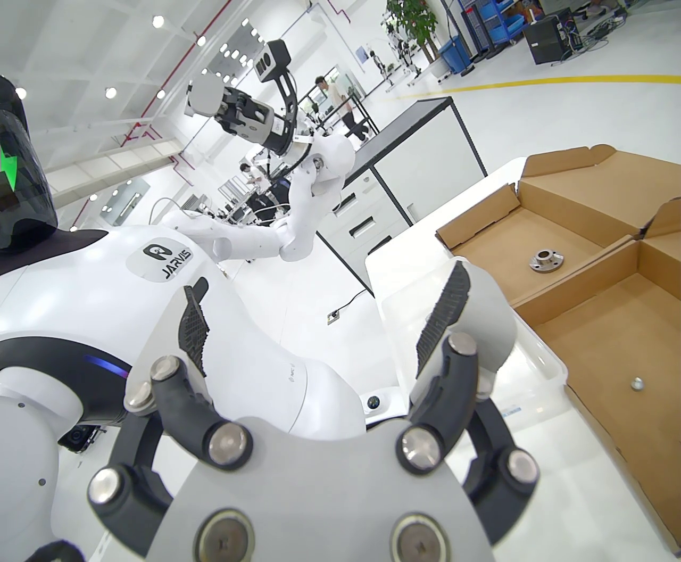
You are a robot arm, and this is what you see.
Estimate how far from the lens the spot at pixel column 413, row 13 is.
116.7 inches
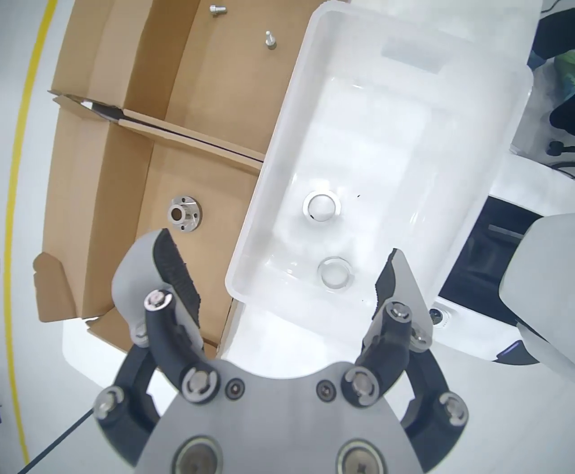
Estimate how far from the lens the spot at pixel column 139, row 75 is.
10.2 inches
